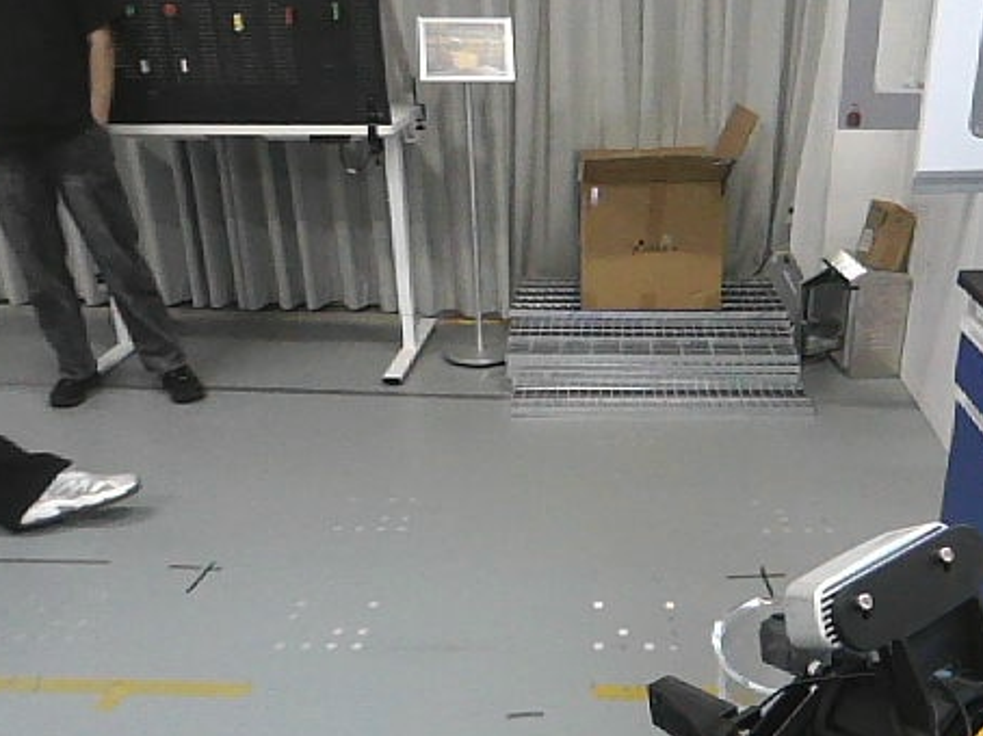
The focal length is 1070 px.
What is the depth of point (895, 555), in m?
0.385
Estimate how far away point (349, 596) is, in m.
2.436
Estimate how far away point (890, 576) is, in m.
0.375
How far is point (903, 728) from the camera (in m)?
0.380
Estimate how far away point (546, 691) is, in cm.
208.8
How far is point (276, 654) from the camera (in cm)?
226.2
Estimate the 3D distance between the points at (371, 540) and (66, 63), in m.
1.740
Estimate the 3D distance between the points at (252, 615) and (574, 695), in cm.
75.5
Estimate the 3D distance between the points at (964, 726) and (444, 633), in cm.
194.6
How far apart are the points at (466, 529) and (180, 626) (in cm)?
72.3
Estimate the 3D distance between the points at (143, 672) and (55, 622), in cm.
30.4
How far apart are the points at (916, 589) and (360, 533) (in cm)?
243.2
